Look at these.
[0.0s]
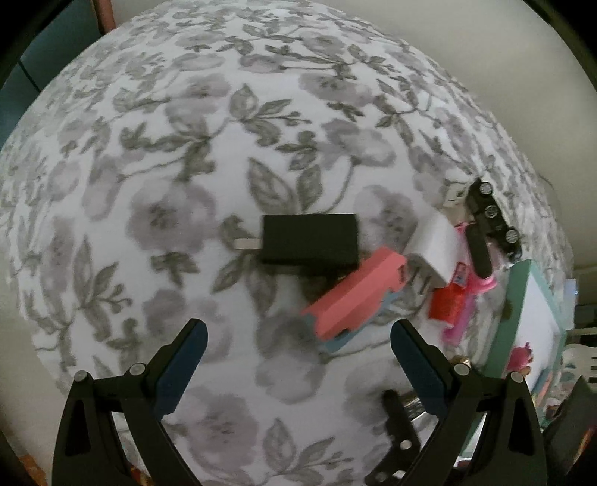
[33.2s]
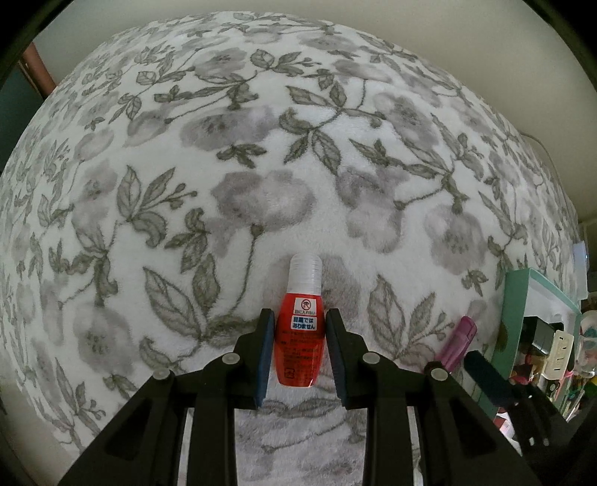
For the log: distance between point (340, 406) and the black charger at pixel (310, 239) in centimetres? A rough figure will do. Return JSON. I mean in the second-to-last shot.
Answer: {"value_cm": 12}
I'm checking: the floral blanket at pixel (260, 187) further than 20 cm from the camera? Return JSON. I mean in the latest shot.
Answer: {"value": false}
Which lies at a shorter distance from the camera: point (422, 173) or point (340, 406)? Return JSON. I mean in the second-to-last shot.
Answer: {"value": "point (340, 406)"}
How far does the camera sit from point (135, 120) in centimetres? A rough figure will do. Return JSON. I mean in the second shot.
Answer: {"value_cm": 15}
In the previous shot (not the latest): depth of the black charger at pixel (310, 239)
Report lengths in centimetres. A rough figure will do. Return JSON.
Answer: {"value_cm": 12}
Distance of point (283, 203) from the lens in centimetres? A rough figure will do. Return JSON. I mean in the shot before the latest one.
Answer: {"value_cm": 16}
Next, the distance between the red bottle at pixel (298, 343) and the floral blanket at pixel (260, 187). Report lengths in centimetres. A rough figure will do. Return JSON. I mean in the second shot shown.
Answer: {"value_cm": 10}
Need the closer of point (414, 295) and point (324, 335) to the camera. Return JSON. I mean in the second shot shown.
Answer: {"value": "point (324, 335)"}
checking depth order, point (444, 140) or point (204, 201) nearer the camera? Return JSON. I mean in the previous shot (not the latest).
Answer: {"value": "point (204, 201)"}
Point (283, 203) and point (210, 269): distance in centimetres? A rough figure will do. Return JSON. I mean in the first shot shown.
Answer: {"value_cm": 7}
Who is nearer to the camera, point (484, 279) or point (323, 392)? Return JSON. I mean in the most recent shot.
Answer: {"value": "point (323, 392)"}
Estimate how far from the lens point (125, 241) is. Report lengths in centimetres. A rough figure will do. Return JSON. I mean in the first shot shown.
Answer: {"value_cm": 13}
